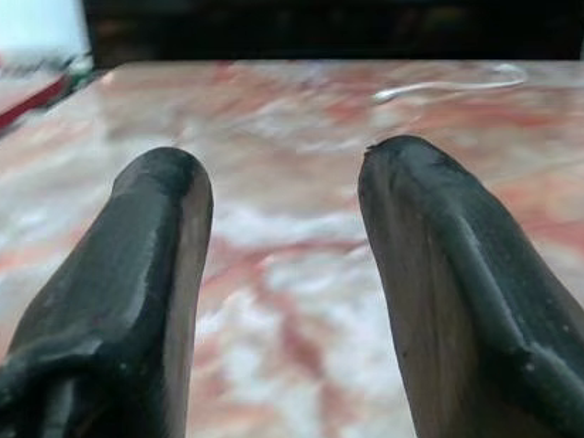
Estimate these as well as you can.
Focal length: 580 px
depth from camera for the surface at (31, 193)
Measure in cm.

47.4 centimetres

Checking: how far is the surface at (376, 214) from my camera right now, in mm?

99 millimetres

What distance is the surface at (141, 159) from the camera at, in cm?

8.8 centimetres

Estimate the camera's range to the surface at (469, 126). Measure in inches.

23.5 inches

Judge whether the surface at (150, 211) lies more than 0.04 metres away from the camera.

yes

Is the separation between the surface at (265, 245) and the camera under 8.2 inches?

no

